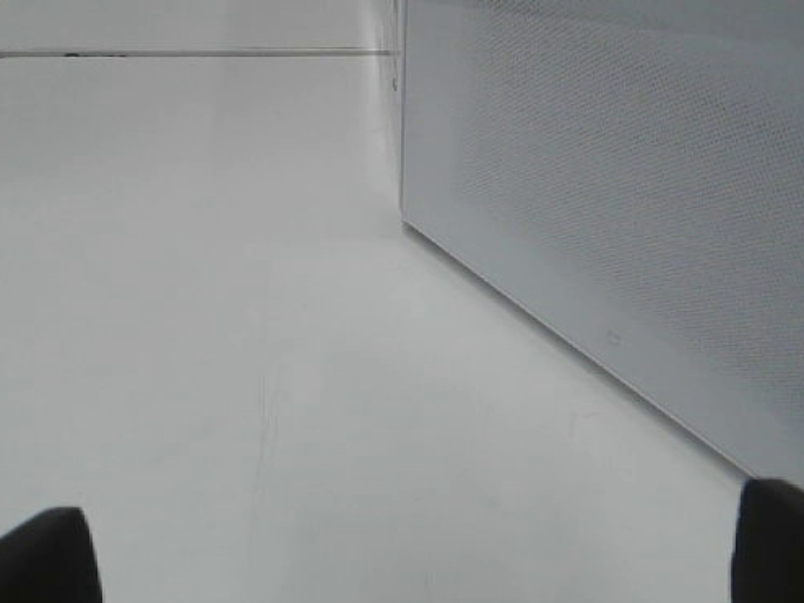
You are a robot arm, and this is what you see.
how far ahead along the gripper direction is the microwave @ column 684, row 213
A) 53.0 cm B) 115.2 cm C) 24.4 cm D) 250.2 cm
C)
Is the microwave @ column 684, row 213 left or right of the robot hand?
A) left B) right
B)
